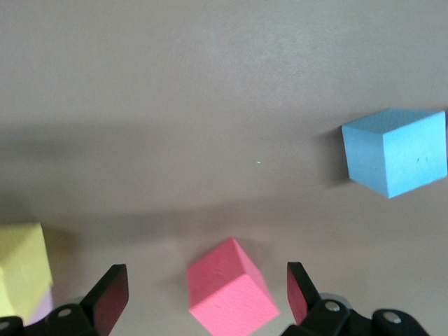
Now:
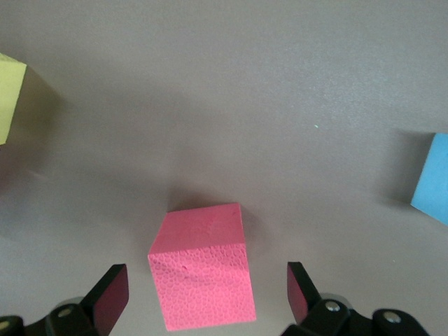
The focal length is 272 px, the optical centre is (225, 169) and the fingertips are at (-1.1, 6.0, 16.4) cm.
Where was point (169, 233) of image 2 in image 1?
[196, 286]
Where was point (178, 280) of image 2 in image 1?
[217, 316]
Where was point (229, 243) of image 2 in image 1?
[237, 278]
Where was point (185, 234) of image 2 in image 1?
[206, 283]
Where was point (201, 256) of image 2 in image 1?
[224, 294]
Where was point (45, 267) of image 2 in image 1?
out of view
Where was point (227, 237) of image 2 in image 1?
[235, 272]
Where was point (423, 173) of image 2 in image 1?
[347, 156]
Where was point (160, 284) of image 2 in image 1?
[207, 324]
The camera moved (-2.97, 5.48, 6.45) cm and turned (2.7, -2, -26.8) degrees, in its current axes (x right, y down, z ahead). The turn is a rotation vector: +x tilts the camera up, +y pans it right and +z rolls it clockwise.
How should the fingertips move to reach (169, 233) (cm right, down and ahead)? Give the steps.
Same point in image 1: (196, 286)
Lens distortion: small
Corrected for the turn = (196, 286) rotated by (-2.7, 2, 26.8) degrees = (152, 276)
Parallax in y = 276 - 233 = 43 px
Pixels from centre = 276 - 169 = 107 px
Depth = (focal length × move down - pixels from centre × move ahead) / parallax = (272 × 5.48 - 107 × 6.45) / 43 = (1490.56 - 690.15) / 43 = 800.41 / 43 = 18.6 cm
Right of the camera = (x - centre x) × depth / focal length = (169 - 225) × 18.6 / 272 = -3.8 cm
Down from the camera = (y - centre y) × depth / focal length = (233 - 169) × 18.6 / 272 = 4.4 cm
From the fingertips = (right, down, depth) - fingertips = (-3.8, 4.4, 18.6) - (-1.1, 6.0, 16.4) = (-2.7, -1.6, 2.2) cm
Between the fingers? no
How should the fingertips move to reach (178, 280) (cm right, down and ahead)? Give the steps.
Same point in image 1: (217, 316)
Lens distortion: small
Corrected for the turn = (217, 316) rotated by (-2.7, 2, 26.8) degrees = (156, 314)
Parallax in y = 314 - 280 = 34 px
Pixels from centre = 314 - 169 = 145 px
Depth = (focal length × move down - pixels from centre × move ahead) / parallax = (272 × 5.48 - 145 × 6.45) / 34 = (1490.56 - 935.25) / 34 = 555.31 / 34 = 16.3 cm
Right of the camera = (x - centre x) × depth / focal length = (178 - 225) × 16.3 / 272 = -2.8 cm
Down from the camera = (y - centre y) × depth / focal length = (280 - 169) × 16.3 / 272 = 6.7 cm
From the fingertips = (right, down, depth) - fingertips = (-2.8, 6.7, 16.3) - (-1.1, 6.0, 16.4) = (-1.7, 0.7, -0.1) cm
Between the fingers? yes
